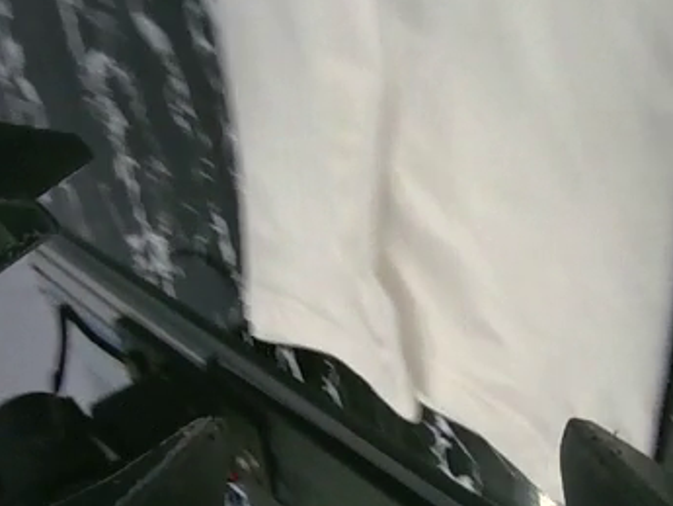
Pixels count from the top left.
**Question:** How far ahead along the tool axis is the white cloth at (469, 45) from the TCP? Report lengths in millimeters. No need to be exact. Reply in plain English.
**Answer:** Still 133 millimetres.

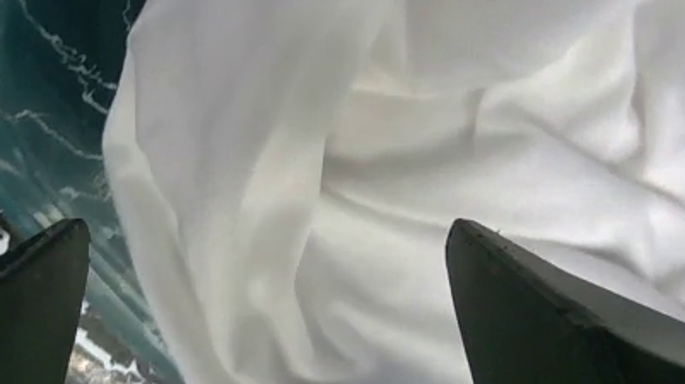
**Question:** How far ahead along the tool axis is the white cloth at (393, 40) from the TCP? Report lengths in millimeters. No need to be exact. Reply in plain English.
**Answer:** Still 48 millimetres.

